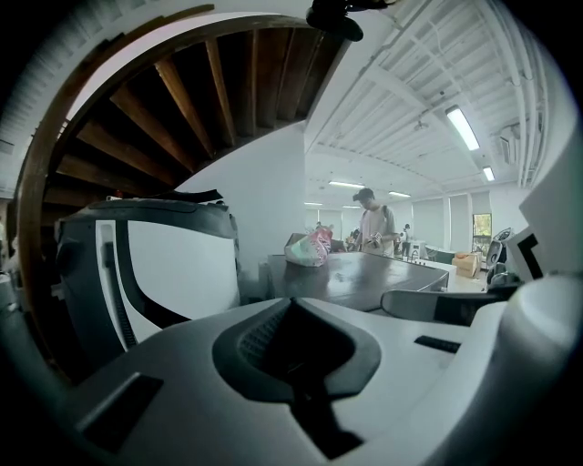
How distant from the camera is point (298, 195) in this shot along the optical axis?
5.659 feet

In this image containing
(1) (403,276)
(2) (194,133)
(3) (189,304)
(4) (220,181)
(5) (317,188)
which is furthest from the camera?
(5) (317,188)

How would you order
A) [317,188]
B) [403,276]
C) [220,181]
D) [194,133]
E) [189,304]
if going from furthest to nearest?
[317,188], [220,181], [194,133], [403,276], [189,304]

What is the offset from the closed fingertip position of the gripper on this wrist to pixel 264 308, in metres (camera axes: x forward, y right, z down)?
(-0.018, -0.026, 0.003)

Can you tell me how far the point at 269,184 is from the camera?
1627 mm

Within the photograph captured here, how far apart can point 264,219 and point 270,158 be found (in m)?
0.785

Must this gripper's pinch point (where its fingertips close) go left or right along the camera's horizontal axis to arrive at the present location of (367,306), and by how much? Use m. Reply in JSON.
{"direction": "right", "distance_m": 0.152}

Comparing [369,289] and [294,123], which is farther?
[294,123]

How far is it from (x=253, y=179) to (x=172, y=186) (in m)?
0.998

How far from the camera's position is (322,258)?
0.544 m

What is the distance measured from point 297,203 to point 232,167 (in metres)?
0.913

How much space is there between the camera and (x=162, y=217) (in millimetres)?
274

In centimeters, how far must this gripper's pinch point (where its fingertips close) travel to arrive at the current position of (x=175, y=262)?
33.7

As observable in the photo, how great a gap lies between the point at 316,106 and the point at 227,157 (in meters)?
1.263

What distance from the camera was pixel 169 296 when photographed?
0.262 m

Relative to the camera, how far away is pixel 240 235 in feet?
5.073

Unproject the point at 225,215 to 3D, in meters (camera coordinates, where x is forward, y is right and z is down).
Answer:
(0.453, -0.224, -0.057)

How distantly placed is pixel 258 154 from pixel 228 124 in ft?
1.772

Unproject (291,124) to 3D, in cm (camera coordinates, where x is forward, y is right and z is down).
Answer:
(167.1, 3.0, -152.6)

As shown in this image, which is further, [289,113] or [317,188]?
[317,188]

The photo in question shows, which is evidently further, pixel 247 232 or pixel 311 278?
pixel 247 232

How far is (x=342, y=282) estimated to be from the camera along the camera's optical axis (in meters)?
0.382

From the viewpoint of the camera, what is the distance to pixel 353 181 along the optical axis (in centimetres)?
273.8

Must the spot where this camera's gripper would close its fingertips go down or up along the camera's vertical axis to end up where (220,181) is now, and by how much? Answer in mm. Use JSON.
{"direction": "up", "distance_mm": 649}

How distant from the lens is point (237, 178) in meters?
1.535

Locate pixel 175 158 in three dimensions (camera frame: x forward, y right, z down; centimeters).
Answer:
(100.2, -109.1, -69.5)

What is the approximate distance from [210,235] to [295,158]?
1700mm
